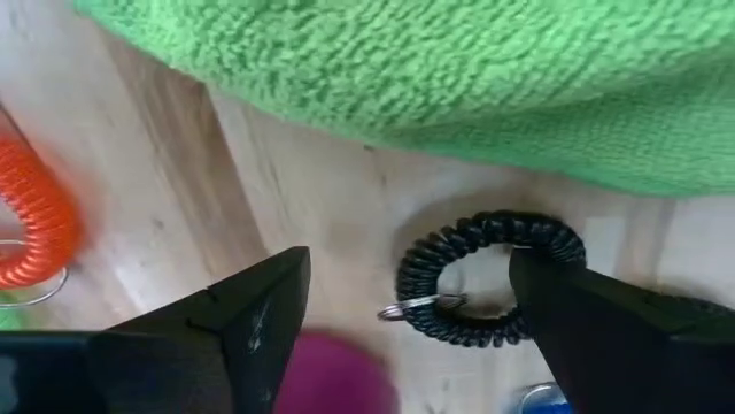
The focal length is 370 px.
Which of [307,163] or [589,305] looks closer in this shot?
[589,305]

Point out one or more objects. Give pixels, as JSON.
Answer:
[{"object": "orange coiled ring", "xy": [40, 230]}, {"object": "black coiled ring", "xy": [488, 293]}]

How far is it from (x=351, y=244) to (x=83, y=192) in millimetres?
85

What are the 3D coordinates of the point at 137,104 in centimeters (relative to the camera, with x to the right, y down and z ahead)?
(-6.4, -2.9, 10.1)

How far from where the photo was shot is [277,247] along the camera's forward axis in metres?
0.126

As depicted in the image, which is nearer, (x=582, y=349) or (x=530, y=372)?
(x=582, y=349)

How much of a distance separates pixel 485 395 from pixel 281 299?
11.3 cm

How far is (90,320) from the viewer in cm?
13.7

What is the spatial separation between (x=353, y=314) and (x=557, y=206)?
8.0 centimetres

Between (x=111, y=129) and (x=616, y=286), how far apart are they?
0.434ft

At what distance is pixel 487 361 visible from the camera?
149 mm

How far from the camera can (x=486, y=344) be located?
13.3 cm

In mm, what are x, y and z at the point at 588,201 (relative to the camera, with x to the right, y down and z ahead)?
(66, -3, 113)

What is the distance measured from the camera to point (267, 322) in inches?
3.12

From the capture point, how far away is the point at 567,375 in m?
0.082

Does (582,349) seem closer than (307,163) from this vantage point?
Yes

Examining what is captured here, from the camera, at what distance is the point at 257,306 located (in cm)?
7.4

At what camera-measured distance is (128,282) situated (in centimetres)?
13.0
